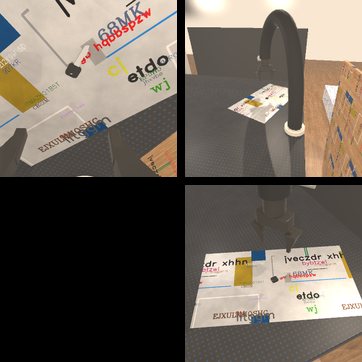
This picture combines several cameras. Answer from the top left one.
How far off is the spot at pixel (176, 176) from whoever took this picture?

approximately 59 centimetres

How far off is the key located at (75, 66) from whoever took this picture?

approximately 24 centimetres

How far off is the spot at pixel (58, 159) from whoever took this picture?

approximately 36 centimetres

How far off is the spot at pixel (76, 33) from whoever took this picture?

approximately 22 centimetres

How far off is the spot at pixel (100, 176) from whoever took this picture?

approximately 40 centimetres

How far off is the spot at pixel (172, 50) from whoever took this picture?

approximately 24 centimetres

